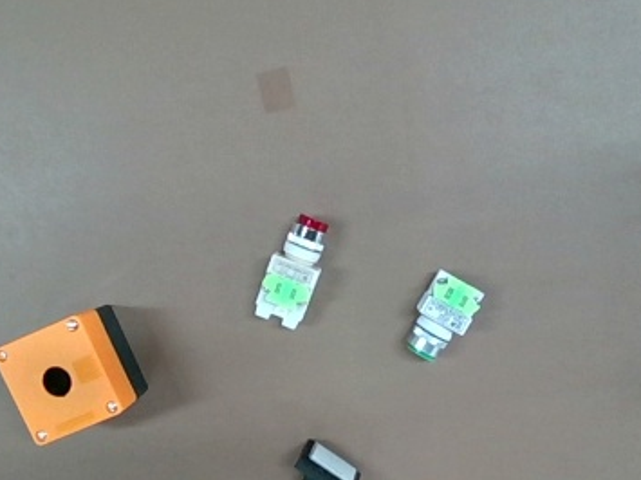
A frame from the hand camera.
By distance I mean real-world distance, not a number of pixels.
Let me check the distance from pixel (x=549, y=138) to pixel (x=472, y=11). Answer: 107 mm.
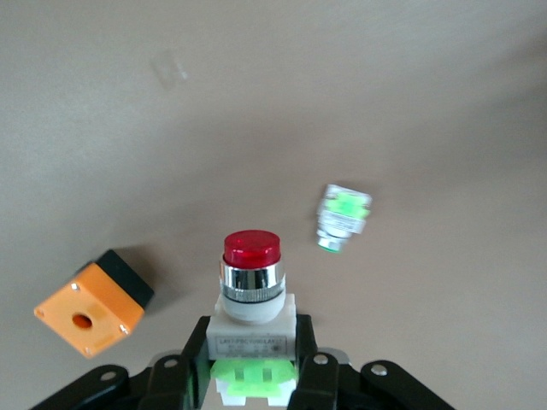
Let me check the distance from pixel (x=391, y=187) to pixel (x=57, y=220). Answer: 359 mm.
